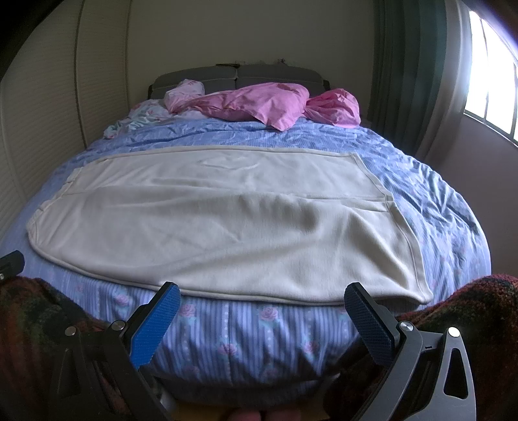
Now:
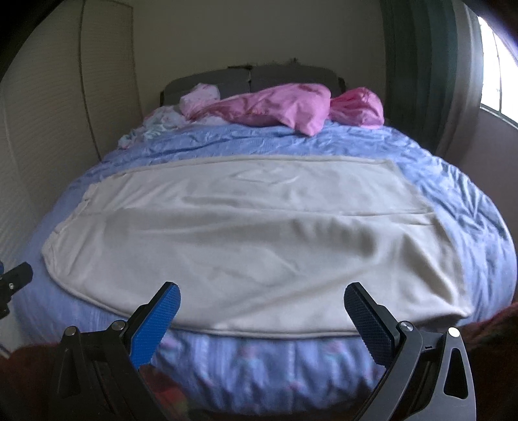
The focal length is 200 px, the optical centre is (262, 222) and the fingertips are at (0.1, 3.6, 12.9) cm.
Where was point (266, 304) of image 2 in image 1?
[205, 265]
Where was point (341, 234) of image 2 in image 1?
[284, 210]
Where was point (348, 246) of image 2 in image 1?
[289, 221]
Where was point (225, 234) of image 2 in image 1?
[181, 208]
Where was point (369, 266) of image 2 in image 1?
[310, 241]
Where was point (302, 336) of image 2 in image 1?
[237, 298]
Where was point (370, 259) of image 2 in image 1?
[312, 234]
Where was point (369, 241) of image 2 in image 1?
[312, 217]
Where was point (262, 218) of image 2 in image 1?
[213, 194]
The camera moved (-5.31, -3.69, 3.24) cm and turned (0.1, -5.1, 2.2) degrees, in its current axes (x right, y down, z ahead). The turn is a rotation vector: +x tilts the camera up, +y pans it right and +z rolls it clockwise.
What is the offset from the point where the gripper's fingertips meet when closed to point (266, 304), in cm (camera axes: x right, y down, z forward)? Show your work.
Same point in image 1: (205, 265)
Lens distortion: small
Corrected for the turn = (205, 265) rotated by (-0.1, 5.1, -2.2) degrees = (225, 266)
Shift in x = 225 - 266 = -41 px
Pixels from centre = 225 - 262 = -37 px
Depth = (focal length × move right - pixels from centre × move ahead) / shift = (200 × (-5.31) - (-37) × 3.24) / (-41) = (-1062 - (-119.88)) / (-41) = -942.12 / (-41) = 23.0 cm
Right of the camera ≈ 0.5 cm
Down from the camera ≈ 10.0 cm
Offset = (right, down, depth) - fingertips = (0.5, 10.0, 23.0) - (0.1, 3.6, 12.9) = (0.4, 6.4, 10.1) cm
If I closed now, would that point be between the fingertips? no
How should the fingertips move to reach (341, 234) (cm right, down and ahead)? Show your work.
Same point in image 1: (284, 210)
Lens distortion: too large to triangulate
Depth by eye ≈ 26.6 cm
Right of the camera ≈ 11.1 cm
Down from the camera ≈ 1.7 cm
Offset = (right, down, depth) - fingertips = (11.1, 1.7, 26.6) - (0.1, 3.6, 12.9) = (11.0, -1.9, 13.7) cm
If I closed now, would that point be between the fingertips? no
